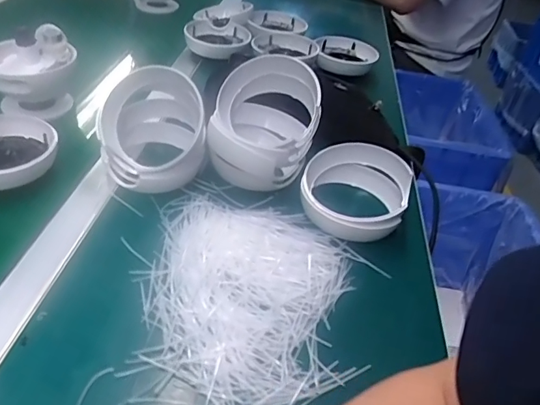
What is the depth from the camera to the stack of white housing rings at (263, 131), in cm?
55.9
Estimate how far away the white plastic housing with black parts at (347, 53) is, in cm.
87.1
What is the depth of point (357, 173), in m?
0.51
